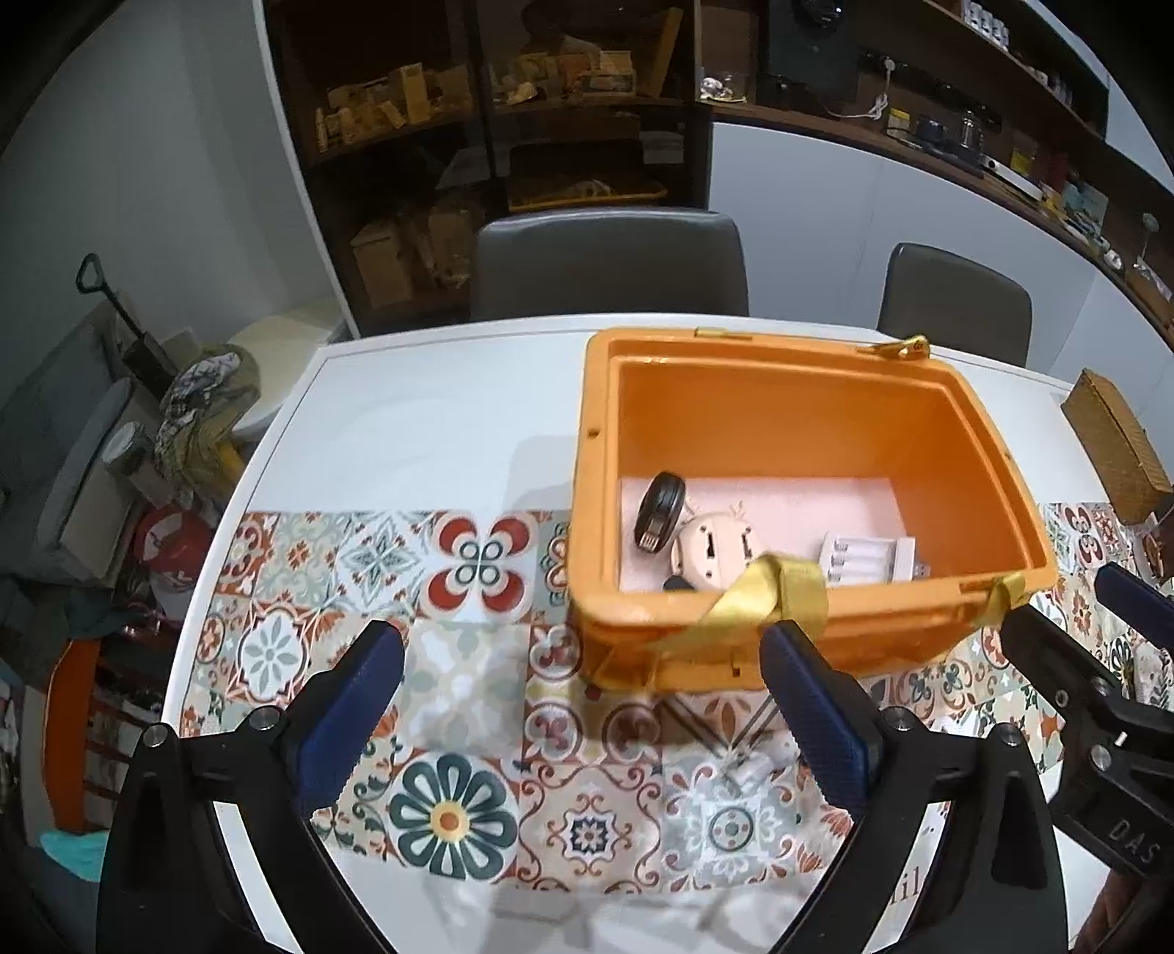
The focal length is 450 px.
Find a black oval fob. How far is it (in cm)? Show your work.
Location: (661, 505)
Edge pixels: (647, 553), (672, 473)
Size in the image = √((672 - 647)² + (553 - 473)²) = 84 px
True size ≈ 5.7 cm
Depth = focal length · true size / size in the image = 450 · 5.7 / 84 = 30.5 cm
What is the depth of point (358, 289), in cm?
96.1
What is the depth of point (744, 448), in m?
0.335
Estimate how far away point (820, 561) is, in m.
0.305
